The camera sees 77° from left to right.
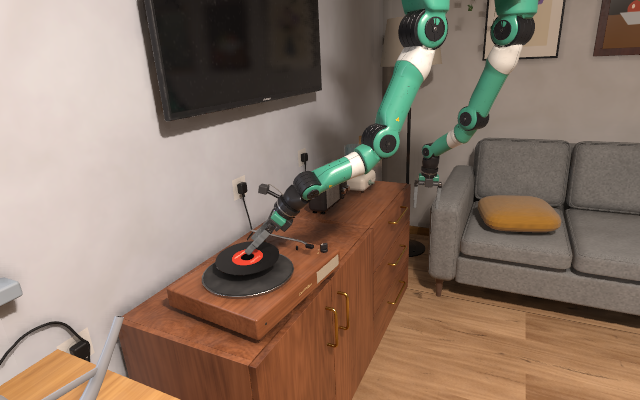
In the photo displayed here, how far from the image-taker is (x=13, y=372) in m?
0.854

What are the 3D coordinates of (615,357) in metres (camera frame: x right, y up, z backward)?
(1.342, -0.715, -1.827)

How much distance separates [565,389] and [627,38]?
1915 millimetres

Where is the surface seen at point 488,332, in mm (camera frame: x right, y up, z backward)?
(850, -668, -2030)

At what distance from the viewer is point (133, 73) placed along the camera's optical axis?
104.3cm

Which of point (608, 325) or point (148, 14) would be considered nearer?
point (148, 14)

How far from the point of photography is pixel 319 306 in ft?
3.761

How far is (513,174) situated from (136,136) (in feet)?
7.080

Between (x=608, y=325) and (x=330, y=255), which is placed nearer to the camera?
(x=330, y=255)

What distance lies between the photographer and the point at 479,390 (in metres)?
1.685

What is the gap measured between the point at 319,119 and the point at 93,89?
1.235 metres

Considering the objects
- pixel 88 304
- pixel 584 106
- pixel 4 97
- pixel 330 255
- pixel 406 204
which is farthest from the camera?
pixel 584 106

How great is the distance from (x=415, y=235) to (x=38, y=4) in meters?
2.767

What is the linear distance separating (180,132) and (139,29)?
29.5 cm

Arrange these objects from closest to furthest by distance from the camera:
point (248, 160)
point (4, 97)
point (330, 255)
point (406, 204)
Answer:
point (4, 97), point (330, 255), point (248, 160), point (406, 204)

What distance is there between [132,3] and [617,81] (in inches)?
101.33

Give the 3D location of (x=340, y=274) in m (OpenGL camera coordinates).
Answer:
(0.065, -0.235, -1.272)

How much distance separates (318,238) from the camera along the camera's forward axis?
147.5cm

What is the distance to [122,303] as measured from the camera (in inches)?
42.74

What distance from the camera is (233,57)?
1.287 m

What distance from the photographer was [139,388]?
745 millimetres

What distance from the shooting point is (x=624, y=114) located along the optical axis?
237.2 centimetres

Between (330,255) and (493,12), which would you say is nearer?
(330,255)
